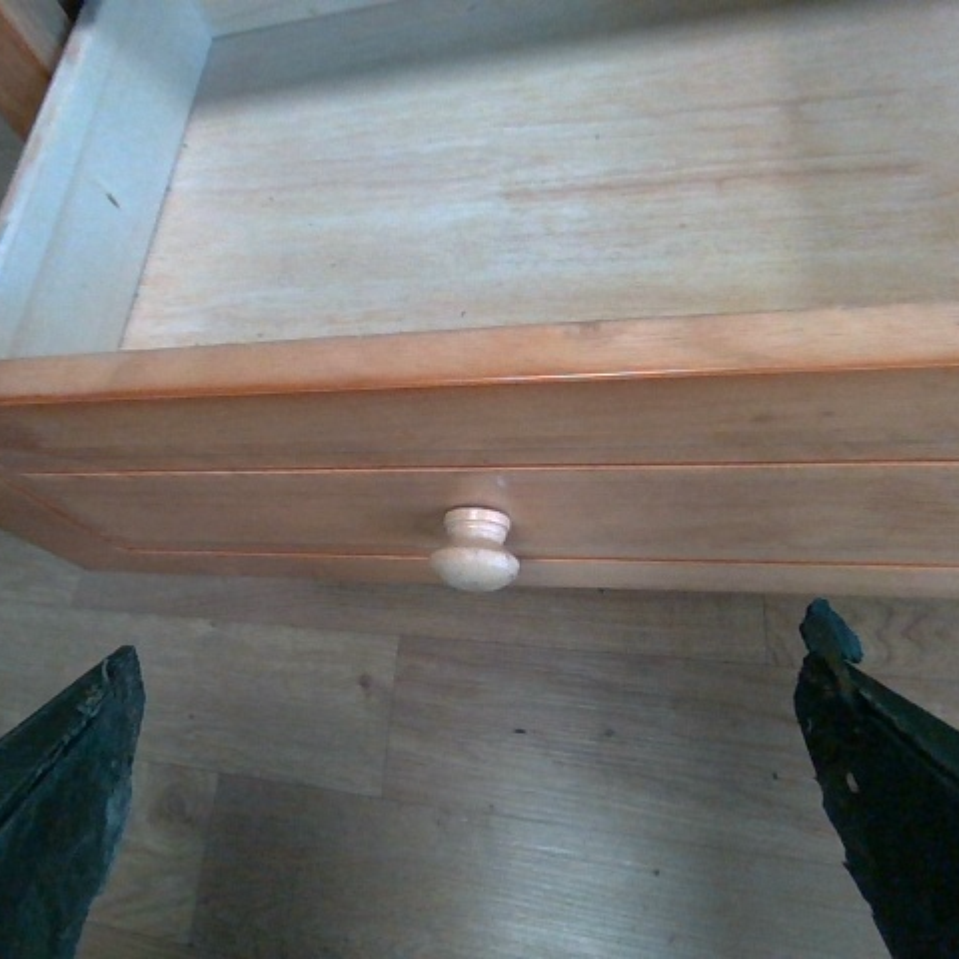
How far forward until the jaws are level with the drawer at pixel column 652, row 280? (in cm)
20.9 cm
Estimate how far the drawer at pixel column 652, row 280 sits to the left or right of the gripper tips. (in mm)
86 mm to the right
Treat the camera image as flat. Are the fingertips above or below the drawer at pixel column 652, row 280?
below
